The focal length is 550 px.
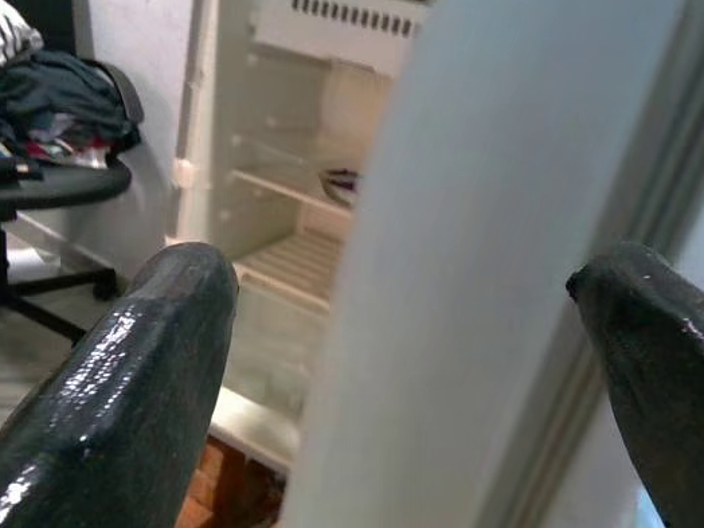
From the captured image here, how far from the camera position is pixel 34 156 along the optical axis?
3.772 ft

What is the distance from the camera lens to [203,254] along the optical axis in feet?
0.307

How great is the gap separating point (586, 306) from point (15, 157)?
4.043 ft

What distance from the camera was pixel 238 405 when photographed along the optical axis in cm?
94.9

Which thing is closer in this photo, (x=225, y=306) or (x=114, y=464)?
(x=114, y=464)

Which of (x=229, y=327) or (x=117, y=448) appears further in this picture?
(x=229, y=327)

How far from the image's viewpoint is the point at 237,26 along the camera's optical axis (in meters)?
0.777

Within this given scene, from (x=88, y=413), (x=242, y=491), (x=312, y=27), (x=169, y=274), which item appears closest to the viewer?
(x=88, y=413)

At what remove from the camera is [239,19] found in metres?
0.776

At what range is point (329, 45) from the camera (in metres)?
0.765

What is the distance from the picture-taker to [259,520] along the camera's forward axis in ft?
3.342

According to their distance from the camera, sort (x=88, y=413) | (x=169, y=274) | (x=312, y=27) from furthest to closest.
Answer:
(x=312, y=27) > (x=169, y=274) > (x=88, y=413)

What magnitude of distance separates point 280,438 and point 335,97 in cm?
61.4

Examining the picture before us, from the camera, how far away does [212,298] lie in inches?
3.37

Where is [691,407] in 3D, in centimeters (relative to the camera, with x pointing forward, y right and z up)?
(6.9, 4.4, -1.8)

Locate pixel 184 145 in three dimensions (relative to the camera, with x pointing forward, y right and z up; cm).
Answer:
(80.5, -24.5, 17.4)

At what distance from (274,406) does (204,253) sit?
903 millimetres

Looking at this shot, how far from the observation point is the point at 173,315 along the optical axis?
0.073 meters

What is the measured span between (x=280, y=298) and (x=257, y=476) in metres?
0.369

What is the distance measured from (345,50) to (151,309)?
0.749 meters

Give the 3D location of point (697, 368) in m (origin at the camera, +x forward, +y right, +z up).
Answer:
(0.067, 0.044, -0.013)

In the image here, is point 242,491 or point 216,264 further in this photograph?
point 242,491
